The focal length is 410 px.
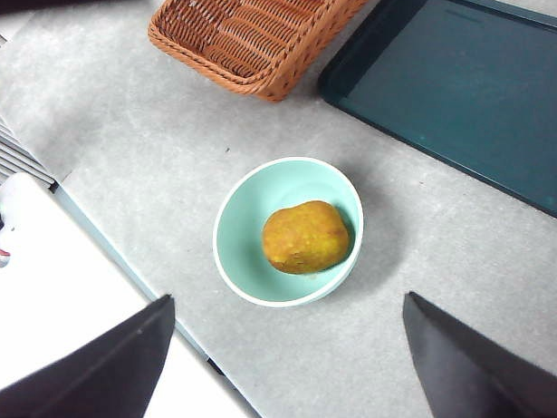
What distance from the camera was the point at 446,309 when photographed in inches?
11.71

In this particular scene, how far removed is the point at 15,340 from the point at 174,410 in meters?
0.202

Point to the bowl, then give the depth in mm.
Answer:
(241, 223), 350 mm

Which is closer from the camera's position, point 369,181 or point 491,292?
point 491,292

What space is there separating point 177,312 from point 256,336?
0.082 m

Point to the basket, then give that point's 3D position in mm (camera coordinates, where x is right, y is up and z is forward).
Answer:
(255,33), at (-25, 198, 462)

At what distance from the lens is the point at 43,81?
58.1 cm

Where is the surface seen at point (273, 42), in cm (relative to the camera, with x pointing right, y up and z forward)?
(-0.6, 18.2, 44.6)

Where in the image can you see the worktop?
(174,128)

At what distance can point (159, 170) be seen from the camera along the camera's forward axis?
0.445 metres

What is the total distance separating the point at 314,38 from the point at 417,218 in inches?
7.65

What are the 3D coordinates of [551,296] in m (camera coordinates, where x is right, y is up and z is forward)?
(0.187, -0.061, 0.277)

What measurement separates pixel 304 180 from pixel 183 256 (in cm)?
14.1

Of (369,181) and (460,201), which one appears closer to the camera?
(460,201)

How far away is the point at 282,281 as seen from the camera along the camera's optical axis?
0.340m

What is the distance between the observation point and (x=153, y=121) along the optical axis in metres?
0.477

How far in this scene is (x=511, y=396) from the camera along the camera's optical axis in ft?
0.234

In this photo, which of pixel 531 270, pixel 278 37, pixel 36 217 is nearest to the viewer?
pixel 531 270

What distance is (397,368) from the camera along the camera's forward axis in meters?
0.294

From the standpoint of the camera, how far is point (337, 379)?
0.306 m
